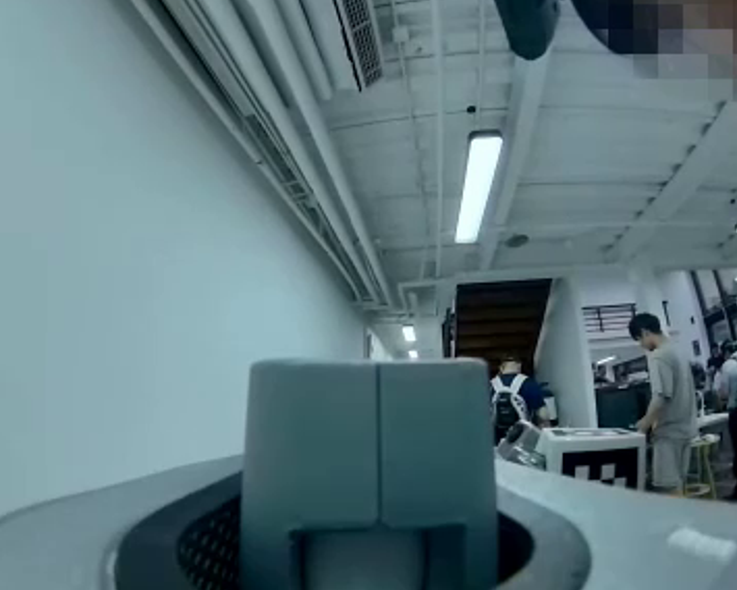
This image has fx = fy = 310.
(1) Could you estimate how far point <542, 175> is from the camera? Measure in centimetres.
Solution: It's 228.6 centimetres away.
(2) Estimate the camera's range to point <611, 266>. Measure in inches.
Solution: Approximately 127.7 inches.
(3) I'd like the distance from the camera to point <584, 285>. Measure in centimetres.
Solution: That's 372.8 centimetres.
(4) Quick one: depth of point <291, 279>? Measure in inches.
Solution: 90.4 inches.
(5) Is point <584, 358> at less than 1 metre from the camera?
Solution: No.
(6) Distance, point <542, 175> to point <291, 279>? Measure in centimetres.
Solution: About 216.6 centimetres apart.
